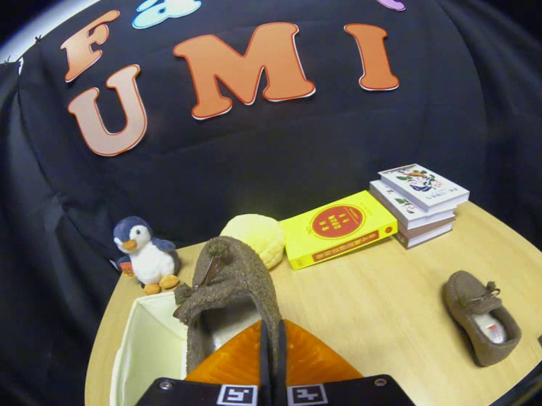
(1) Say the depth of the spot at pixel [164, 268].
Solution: 51.6 centimetres.
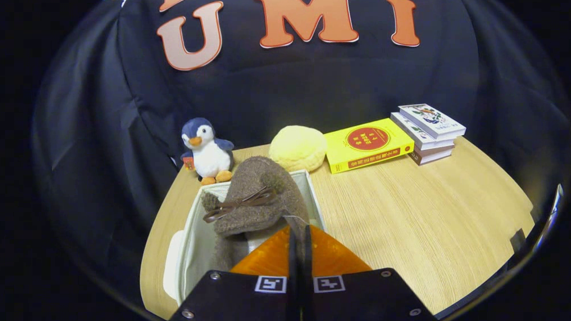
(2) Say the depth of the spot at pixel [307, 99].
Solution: 66.8 centimetres.
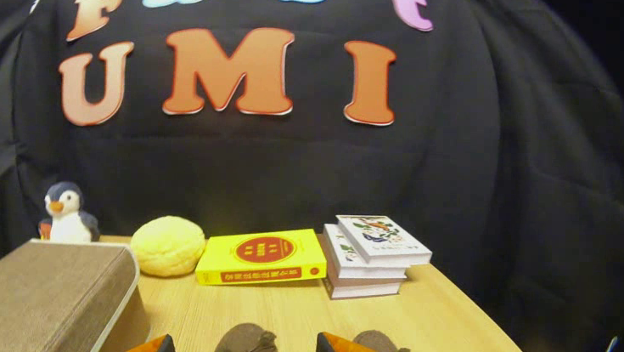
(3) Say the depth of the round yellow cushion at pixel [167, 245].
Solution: 47.0 centimetres.
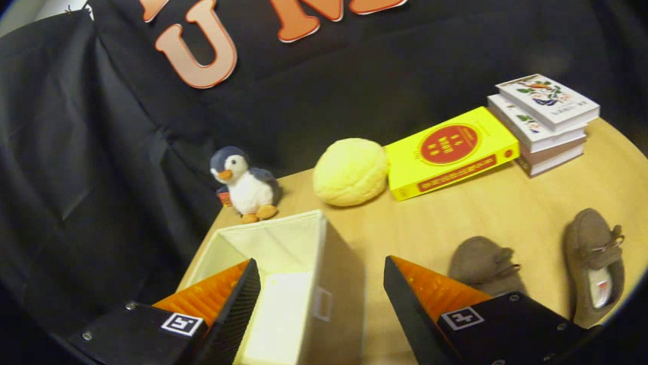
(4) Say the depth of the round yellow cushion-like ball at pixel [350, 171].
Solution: 46.7 centimetres.
